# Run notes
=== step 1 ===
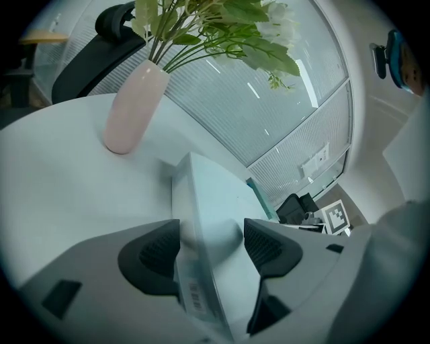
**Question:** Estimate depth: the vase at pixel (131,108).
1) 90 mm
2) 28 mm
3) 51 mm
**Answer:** 1

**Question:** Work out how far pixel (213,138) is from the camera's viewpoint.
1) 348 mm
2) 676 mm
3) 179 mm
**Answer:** 2

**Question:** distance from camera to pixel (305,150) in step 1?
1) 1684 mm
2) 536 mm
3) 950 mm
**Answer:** 3

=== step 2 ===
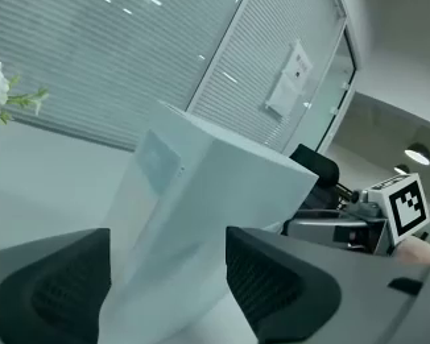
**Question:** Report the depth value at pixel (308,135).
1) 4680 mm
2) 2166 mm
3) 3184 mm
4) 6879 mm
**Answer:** 2

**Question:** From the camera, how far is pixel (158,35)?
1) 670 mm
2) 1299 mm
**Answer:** 1

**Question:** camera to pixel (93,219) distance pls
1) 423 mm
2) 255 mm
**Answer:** 1

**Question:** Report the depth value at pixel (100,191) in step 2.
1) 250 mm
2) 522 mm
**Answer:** 2

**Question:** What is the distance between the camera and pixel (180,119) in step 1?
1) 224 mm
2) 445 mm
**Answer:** 2

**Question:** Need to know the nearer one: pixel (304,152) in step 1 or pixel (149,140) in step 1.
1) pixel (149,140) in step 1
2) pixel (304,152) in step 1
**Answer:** 1

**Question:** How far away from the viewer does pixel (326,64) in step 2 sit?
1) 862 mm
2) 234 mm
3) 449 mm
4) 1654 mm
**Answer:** 4

